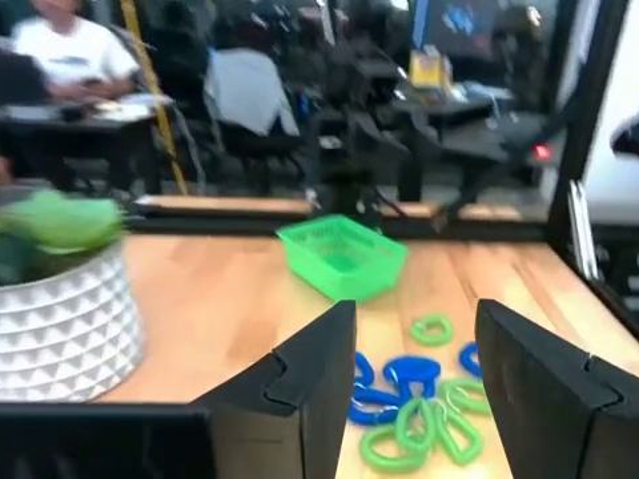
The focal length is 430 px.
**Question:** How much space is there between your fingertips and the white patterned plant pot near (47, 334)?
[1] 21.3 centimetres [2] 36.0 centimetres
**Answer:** [2] 36.0 centimetres

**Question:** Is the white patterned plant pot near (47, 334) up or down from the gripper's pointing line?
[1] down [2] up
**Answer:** [1] down

